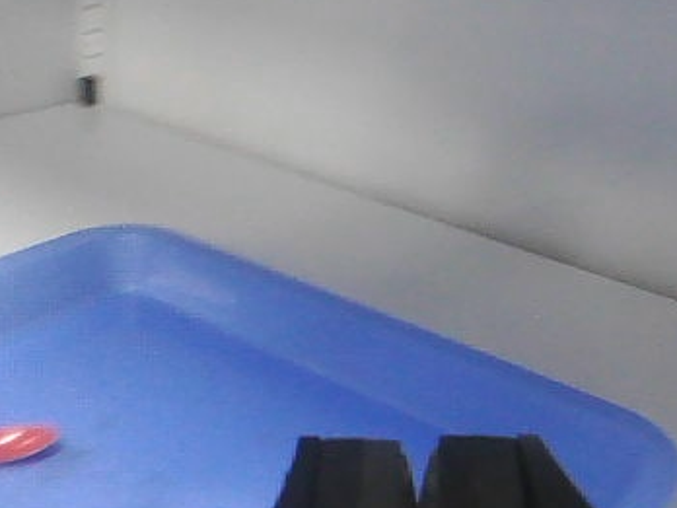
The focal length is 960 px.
Along the viewing direction, how far away is the spot at column 12, row 181 in m? A rough figure will do.
0.66m
If you measured from the camera, would the blue tray located at column 382, row 353 or the spot at column 607, row 156 be closer?
the blue tray located at column 382, row 353
Any idea how far the blue tray located at column 382, row 353 is from the spot at column 230, row 290 in m? A rough figure will do.
0.09m
The spot at column 401, row 324 or the spot at column 337, row 491: which one is nearer the camera?
the spot at column 337, row 491
how much deeper in the frame is the spot at column 178, row 24 than the spot at column 471, row 355
I need it in m. A rough figure will do.
0.32m
